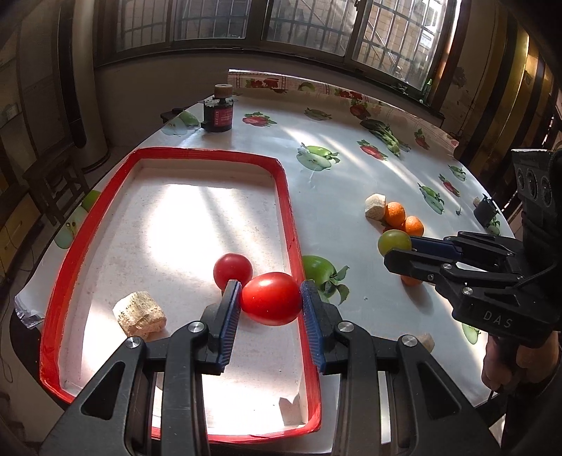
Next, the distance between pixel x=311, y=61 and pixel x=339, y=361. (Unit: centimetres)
144.3 centimetres or so.

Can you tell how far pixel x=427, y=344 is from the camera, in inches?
Depth: 5.8 inches.

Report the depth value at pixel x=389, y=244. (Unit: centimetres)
Pixel x=389, y=244 sits about 14.6 centimetres away.

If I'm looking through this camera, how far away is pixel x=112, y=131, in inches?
57.4 inches or so.

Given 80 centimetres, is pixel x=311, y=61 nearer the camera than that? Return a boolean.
false

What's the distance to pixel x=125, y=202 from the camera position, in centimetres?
That's 21.6 centimetres.

